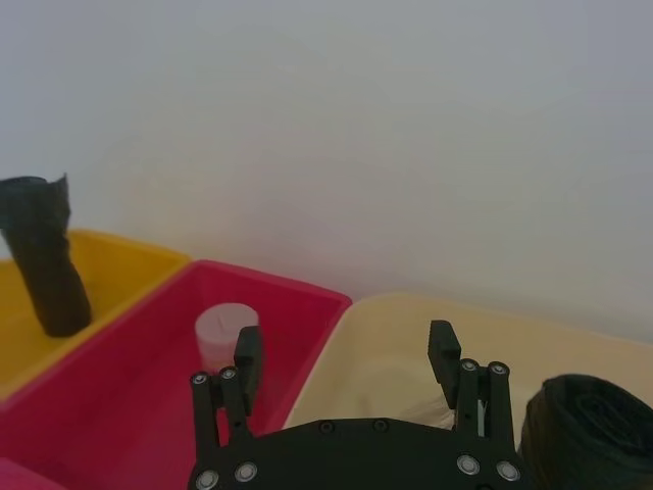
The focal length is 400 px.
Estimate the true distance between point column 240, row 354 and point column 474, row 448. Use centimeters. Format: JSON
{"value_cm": 8.8}
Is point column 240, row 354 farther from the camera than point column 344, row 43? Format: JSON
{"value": false}
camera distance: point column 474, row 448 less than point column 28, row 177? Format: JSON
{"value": true}
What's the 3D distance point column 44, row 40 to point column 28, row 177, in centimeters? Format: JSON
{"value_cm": 21.3}
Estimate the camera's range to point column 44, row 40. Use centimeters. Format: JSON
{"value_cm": 47.0}
